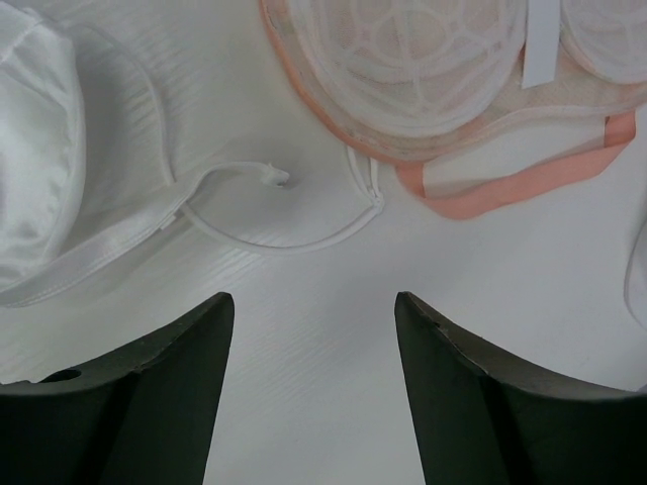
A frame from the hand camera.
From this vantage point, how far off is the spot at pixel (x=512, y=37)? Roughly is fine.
24 centimeters
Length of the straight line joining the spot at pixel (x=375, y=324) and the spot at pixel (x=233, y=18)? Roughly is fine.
22 centimeters
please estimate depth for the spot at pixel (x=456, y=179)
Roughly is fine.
27 centimeters
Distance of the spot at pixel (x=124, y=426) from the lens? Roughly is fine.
7 centimeters
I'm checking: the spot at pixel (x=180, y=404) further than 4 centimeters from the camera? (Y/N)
Y
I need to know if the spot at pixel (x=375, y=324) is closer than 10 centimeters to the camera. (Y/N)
N
